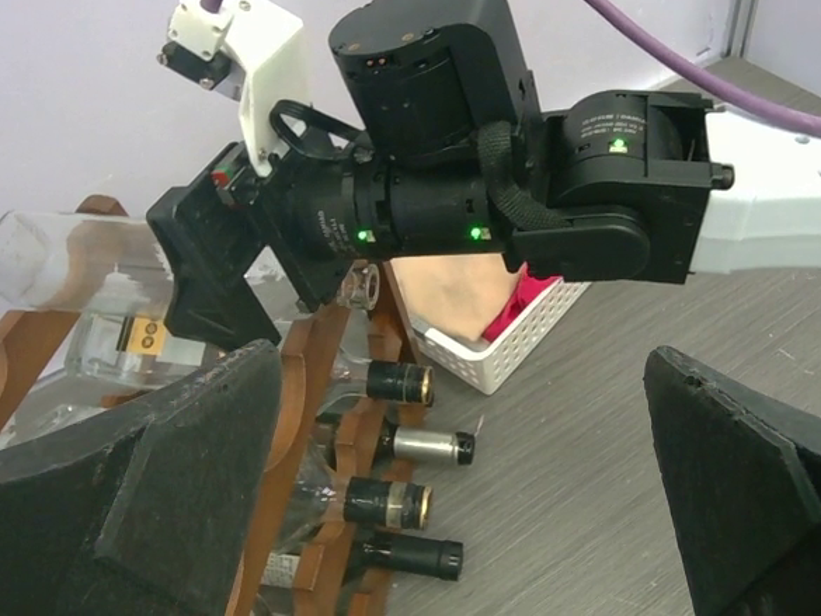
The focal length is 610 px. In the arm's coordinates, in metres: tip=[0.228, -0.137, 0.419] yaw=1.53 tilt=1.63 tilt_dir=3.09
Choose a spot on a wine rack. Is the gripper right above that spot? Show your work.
Wine rack: at (27, 336)
Going straight down, the gripper lands: below the image
Gap right in the image: about -0.313 m
Gap up in the image: about 0.158 m
Image right, in the arm's axes = (cos(yaw), sin(yaw)) = (cos(1.53), sin(1.53)) = (0.041, 0.999)
Image up, in the arm's axes = (-sin(yaw), cos(yaw)) = (-0.999, 0.041)
Move = gap right * image right + gap up * image up = -0.313 * (0.041, 0.999) + 0.158 * (-0.999, 0.041) = (-0.171, -0.306) m
Goal = tip + move = (0.228, -0.137) + (-0.171, -0.306) = (0.057, -0.443) m
Distance to move = sqrt((-0.171)^2 + (-0.306)^2) = 0.351 m
Lined up (within 0.02 m)? 0.351 >= 0.02, so no
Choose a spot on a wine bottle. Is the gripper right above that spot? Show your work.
Wine bottle: at (358, 500)
Going straight down, the gripper lands: below the image
Gap right in the image: about -0.105 m
Gap up in the image: about 0.078 m
Image right, in the arm's axes = (cos(yaw), sin(yaw)) = (cos(1.53), sin(1.53)) = (0.041, 0.999)
Image up, in the arm's axes = (-sin(yaw), cos(yaw)) = (-0.999, 0.041)
Move = gap right * image right + gap up * image up = -0.105 * (0.041, 0.999) + 0.078 * (-0.999, 0.041) = (-0.082, -0.102) m
Goal = tip + move = (0.228, -0.137) + (-0.082, -0.102) = (0.146, -0.239) m
Distance to move = sqrt((-0.082)^2 + (-0.102)^2) = 0.131 m
Lined up (within 0.02 m)? 0.131 >= 0.02, so no
